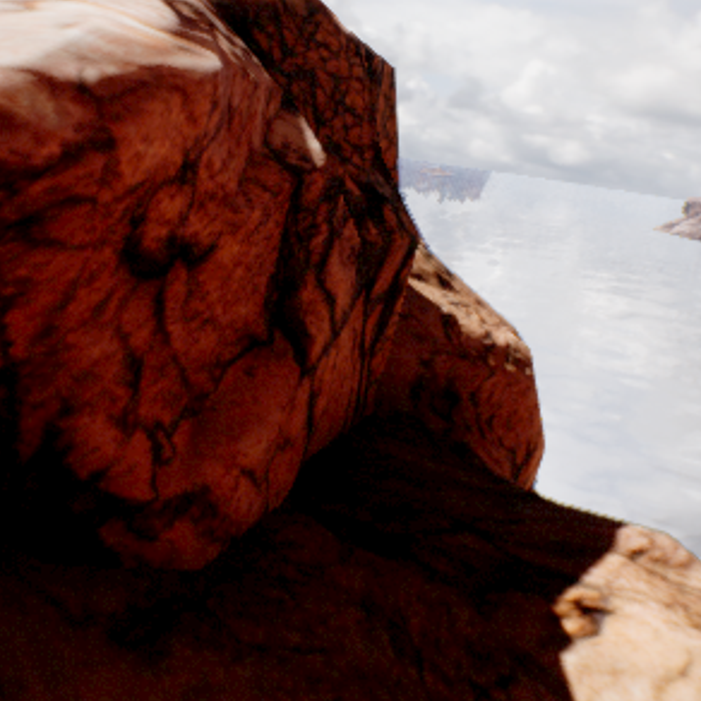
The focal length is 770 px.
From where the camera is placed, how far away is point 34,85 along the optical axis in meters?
5.91

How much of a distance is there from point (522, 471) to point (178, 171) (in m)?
16.6

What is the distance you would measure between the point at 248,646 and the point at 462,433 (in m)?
11.5

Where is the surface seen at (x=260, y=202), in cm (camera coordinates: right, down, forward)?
(-115, -188, 943)

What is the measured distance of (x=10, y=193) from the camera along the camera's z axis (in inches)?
228

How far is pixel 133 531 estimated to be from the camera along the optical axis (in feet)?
27.0

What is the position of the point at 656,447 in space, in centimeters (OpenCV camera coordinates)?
(2287, 675, 6245)

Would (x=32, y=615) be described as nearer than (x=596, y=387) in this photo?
Yes

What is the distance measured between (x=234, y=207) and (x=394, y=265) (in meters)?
5.11

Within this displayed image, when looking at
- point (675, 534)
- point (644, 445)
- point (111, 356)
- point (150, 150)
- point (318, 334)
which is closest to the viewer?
point (150, 150)

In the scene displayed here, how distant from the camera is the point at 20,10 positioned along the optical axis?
7127 millimetres

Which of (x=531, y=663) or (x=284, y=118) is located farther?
(x=284, y=118)

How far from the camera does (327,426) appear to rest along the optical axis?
42.0 feet

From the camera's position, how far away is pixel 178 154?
728 cm

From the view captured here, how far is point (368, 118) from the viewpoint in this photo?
13.5 m

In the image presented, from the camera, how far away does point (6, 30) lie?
6.49 meters

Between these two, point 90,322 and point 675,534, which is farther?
point 675,534

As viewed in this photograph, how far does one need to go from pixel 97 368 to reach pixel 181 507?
6.21 feet

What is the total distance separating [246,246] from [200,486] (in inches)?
113

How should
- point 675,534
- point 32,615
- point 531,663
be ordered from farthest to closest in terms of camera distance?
1. point 675,534
2. point 531,663
3. point 32,615

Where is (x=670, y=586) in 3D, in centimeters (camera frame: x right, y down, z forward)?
(395, 284, 1065)

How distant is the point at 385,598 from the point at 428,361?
10.0 metres

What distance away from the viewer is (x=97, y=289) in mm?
7140
